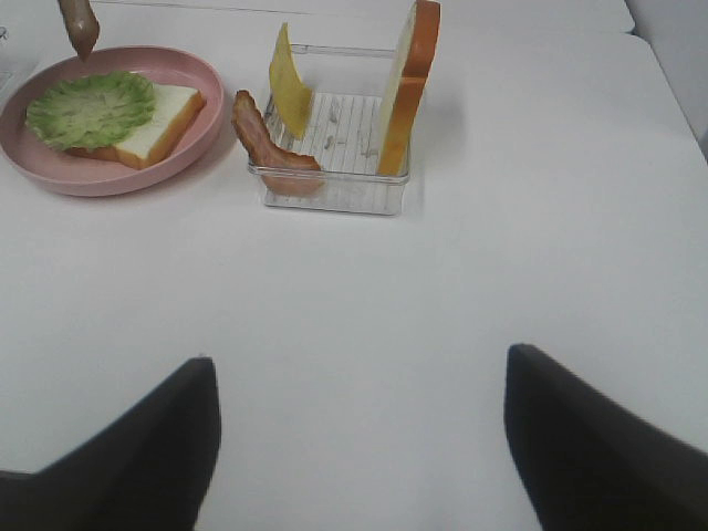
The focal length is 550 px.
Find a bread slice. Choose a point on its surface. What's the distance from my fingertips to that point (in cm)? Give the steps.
Where the fingertips would meet: at (355, 389), depth ≈ 12.0 cm
Bread slice: at (151, 143), depth ≈ 49.4 cm
Ahead = object depth - fingertip depth = 49.4 - 12.0 = 37.4 cm
Right of the fingertips ≈ -18.1 cm
Down from the fingertips ≈ -12.2 cm
Total distance = √(ahead² + right² + down²) = √(37.4² + (-18.1)² + (-12.2)²) = 43.3 cm
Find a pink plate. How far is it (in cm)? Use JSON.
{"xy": [58, 172], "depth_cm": 49.4}
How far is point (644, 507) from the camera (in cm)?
6.9
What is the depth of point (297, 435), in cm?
35.1
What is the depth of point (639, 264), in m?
0.438
